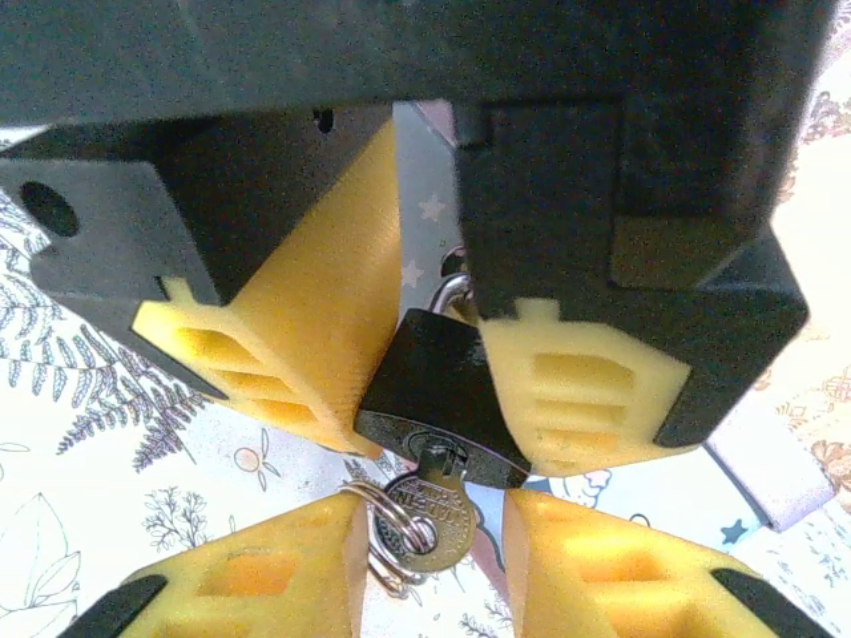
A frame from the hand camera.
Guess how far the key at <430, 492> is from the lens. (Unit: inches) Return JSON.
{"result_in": 3.3}
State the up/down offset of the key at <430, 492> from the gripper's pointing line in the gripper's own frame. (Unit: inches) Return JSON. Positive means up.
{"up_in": 0.4}
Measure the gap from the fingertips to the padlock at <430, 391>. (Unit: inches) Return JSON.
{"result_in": 0.9}
